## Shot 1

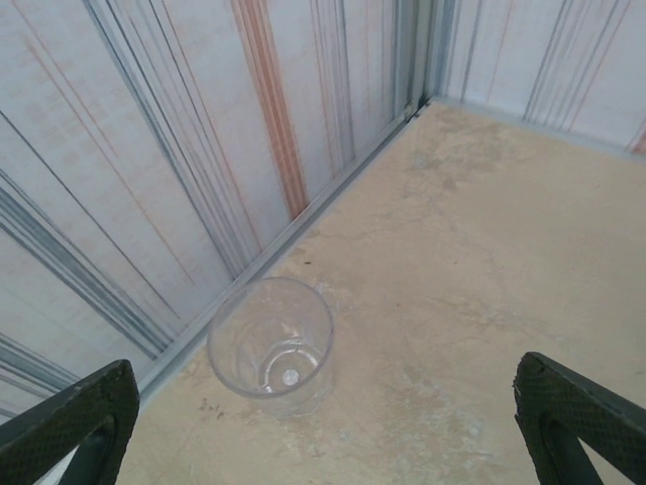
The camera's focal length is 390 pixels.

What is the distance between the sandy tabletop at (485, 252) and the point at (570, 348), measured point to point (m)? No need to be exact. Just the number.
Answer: 0.11
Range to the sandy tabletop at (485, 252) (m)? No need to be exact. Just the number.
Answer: 0.38
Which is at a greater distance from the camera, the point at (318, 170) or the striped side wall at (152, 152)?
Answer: point at (318, 170)
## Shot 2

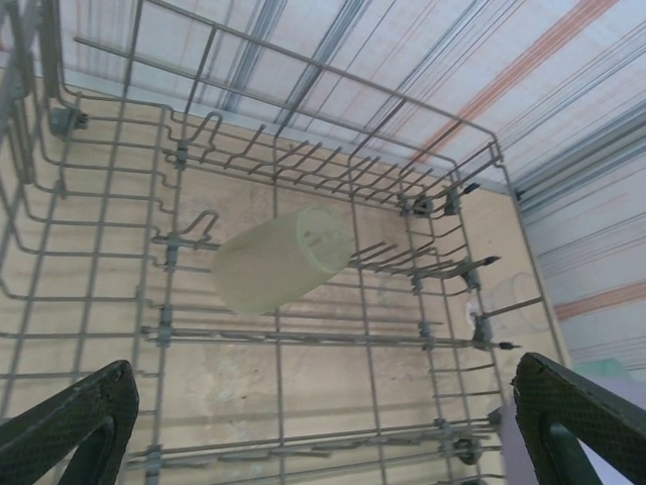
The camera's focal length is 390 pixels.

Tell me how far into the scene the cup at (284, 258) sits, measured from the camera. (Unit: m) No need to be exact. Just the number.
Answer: 0.31
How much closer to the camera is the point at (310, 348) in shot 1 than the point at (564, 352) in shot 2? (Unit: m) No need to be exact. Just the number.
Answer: 0.33
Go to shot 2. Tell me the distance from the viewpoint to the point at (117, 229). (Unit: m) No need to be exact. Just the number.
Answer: 0.39
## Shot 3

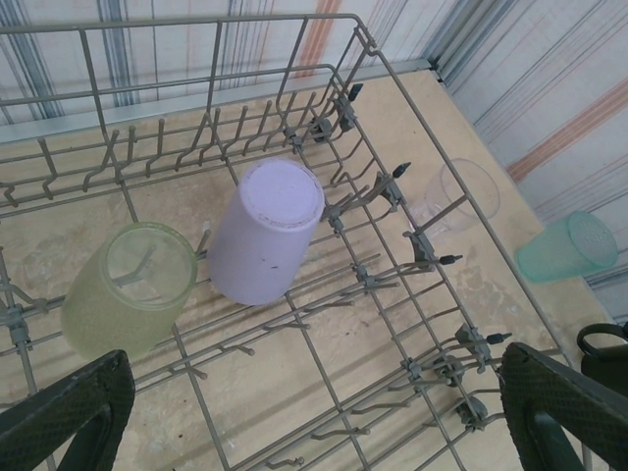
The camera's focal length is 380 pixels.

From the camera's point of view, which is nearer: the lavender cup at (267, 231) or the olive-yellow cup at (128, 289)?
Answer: olive-yellow cup
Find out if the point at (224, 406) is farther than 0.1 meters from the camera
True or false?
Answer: true
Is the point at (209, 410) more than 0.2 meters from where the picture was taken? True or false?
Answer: true
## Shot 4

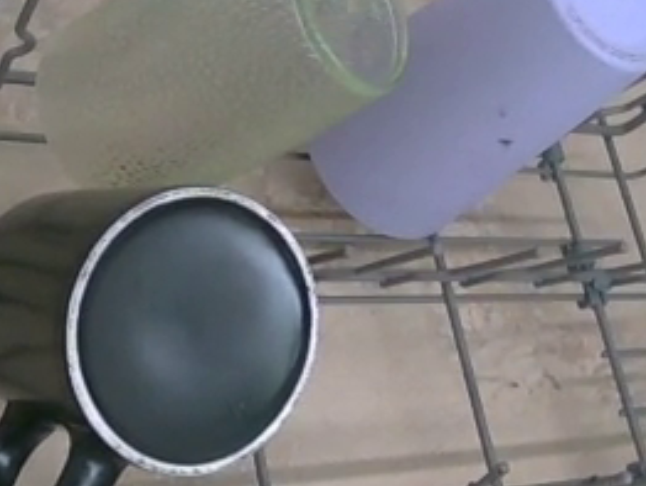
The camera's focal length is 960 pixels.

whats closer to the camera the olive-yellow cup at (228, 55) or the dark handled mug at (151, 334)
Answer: dark handled mug
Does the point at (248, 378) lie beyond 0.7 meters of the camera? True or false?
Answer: false
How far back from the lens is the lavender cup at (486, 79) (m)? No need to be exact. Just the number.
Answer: 0.35
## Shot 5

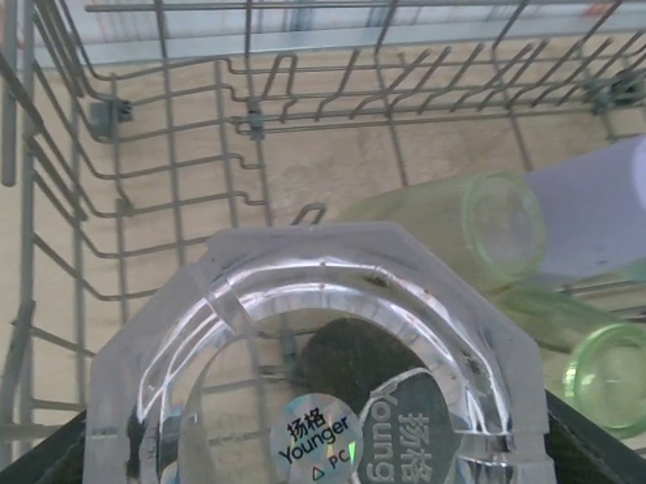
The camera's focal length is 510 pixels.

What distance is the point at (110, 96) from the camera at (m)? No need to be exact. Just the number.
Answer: 0.41
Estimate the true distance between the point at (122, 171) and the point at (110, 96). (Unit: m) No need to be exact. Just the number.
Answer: 0.06
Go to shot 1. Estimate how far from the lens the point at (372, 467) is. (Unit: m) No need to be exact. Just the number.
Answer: 0.28
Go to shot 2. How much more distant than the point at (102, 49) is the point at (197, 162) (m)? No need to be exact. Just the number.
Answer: 0.11
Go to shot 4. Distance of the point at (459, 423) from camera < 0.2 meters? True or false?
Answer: false
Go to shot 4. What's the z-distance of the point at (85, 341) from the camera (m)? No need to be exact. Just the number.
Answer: 0.24
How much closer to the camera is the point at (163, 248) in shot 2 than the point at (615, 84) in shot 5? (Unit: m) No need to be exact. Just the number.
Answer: 0.08
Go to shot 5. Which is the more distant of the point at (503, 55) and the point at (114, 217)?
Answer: point at (503, 55)
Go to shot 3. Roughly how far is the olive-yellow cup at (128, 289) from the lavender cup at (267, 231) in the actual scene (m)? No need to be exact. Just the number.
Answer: 0.09
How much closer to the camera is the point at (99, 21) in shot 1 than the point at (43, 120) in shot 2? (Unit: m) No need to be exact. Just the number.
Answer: 0.17
